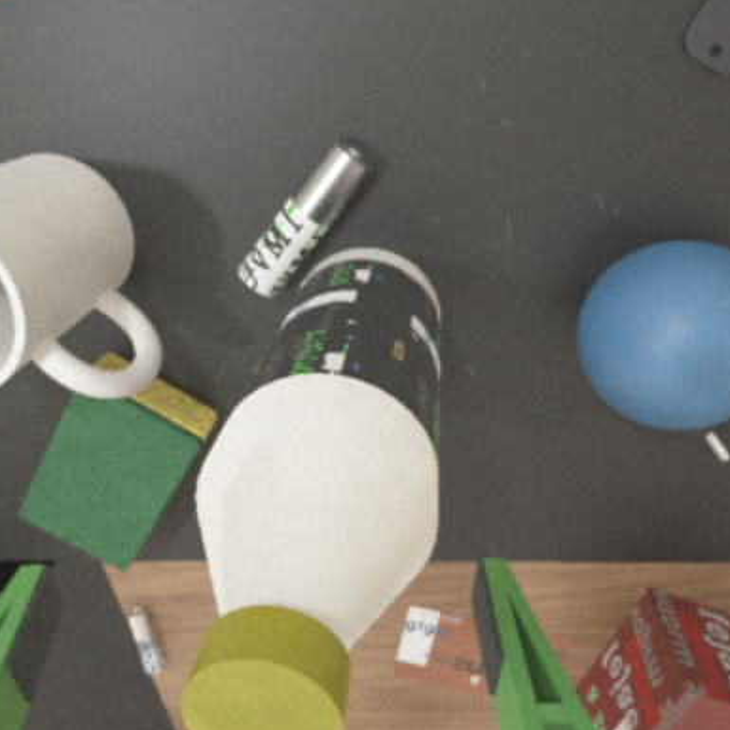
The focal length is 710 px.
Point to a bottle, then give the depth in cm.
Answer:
(317, 509), 15.1 cm

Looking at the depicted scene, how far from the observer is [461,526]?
34.4 centimetres

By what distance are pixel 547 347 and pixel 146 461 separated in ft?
0.59

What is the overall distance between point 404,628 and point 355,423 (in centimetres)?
24.6

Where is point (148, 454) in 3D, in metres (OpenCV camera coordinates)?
(-0.095, 0.039, 0.309)

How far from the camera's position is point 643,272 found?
0.24 metres

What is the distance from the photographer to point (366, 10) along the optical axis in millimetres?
253

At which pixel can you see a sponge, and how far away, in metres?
(116, 467), 0.313 metres

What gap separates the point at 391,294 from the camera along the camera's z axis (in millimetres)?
248

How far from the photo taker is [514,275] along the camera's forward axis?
11.39 inches

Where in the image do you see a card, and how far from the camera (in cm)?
(450, 651), 38.0 cm

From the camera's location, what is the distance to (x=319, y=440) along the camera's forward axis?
162mm

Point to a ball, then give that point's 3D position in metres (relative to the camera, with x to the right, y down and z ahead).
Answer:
[681,334], at (0.099, -0.009, 0.227)

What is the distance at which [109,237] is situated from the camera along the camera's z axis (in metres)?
0.28

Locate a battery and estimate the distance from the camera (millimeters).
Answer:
(306, 217), 268 millimeters

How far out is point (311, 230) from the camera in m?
0.27

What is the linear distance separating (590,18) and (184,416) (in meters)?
0.22

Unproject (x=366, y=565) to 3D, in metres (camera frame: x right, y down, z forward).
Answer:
(0.000, 0.043, 0.150)
